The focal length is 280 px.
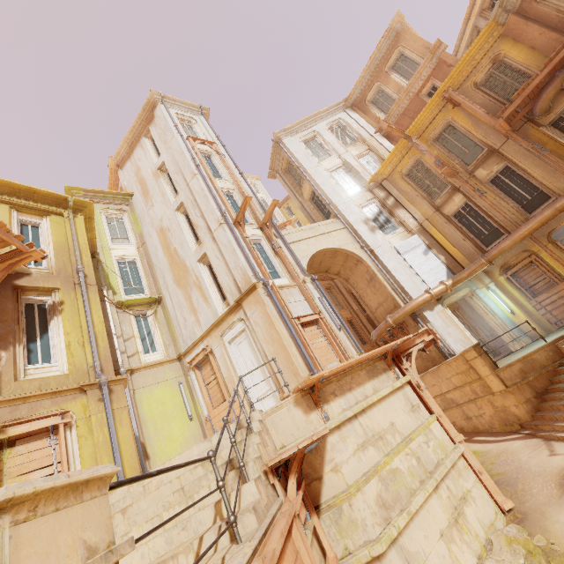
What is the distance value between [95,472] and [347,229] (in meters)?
17.5

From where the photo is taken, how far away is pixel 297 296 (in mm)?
12617

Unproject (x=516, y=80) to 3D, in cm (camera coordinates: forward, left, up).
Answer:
(1326, -1104, 947)

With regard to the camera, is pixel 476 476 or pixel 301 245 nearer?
pixel 476 476

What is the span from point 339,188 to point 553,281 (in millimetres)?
12087

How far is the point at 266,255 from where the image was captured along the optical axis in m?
14.2

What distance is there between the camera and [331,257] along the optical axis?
17391mm

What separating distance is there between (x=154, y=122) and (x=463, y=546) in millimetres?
24103

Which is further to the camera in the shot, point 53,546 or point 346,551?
point 346,551

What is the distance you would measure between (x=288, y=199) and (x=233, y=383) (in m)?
43.3

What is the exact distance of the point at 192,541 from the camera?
138 inches

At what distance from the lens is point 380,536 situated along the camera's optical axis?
5527mm

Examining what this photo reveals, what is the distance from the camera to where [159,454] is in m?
10.8

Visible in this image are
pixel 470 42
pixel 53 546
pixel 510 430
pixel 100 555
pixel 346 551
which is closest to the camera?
pixel 53 546

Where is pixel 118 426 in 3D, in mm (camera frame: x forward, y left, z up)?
(8008, 4642, -4117)

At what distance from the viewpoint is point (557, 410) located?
9.55 metres

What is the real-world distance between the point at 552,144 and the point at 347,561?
16928 millimetres

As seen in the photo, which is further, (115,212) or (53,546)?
(115,212)

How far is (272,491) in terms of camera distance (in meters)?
4.71

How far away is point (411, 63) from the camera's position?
18859 millimetres

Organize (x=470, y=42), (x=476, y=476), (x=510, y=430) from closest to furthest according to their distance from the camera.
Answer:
1. (x=476, y=476)
2. (x=510, y=430)
3. (x=470, y=42)

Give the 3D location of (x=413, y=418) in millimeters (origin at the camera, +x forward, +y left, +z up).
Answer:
(8094, -3781, -3908)

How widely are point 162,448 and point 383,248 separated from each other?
14.4 m
